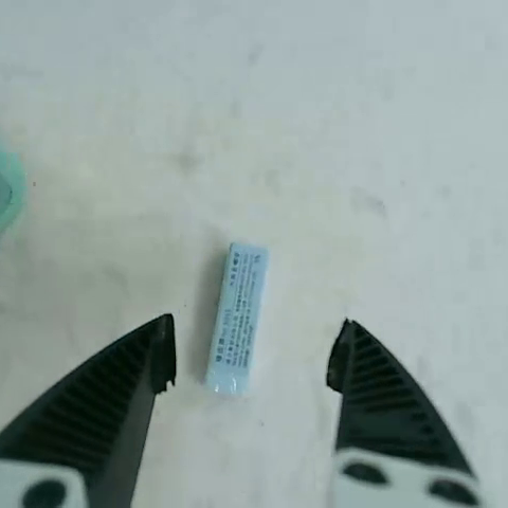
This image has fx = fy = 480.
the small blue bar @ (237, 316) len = 6 centimeters
